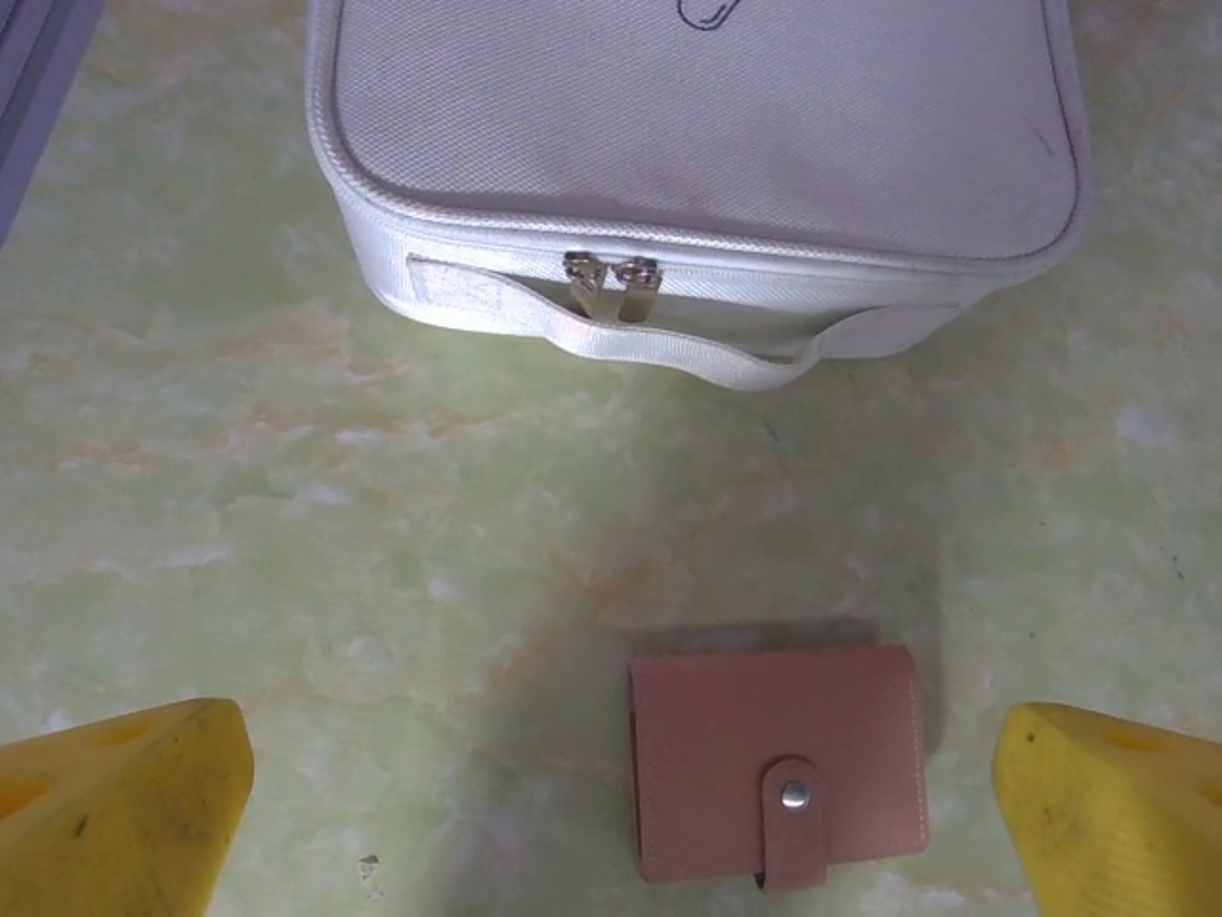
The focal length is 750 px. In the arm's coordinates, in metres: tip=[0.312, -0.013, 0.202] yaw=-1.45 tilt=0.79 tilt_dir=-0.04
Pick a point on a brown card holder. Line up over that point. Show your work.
Brown card holder: at (778, 763)
Where the gripper would land: (540, 673)
Offset right in the picture ≈ 0.081 m
Offset up in the picture ≈ -0.028 m
Picture right, in the arm's axes = (cos(yaw), sin(yaw)) = (cos(-1.45), sin(-1.45)) = (0.121, -0.993)
Picture up, in the arm's axes = (-sin(yaw), cos(yaw)) = (0.993, 0.121)
Move = offset right × picture right + offset up × picture up = 0.081 × (0.121, -0.993) + (-0.028) × (0.993, 0.121) = (-0.018, -0.084) m
Goal = tip + move = (0.312, -0.013) + (-0.018, -0.084) = (0.294, -0.097) m
Length of the move = √((-0.018)² + (-0.084)²) = 0.086 m
Lined up already (within 0.02 m)? 0.086 ≥ 0.02, so no
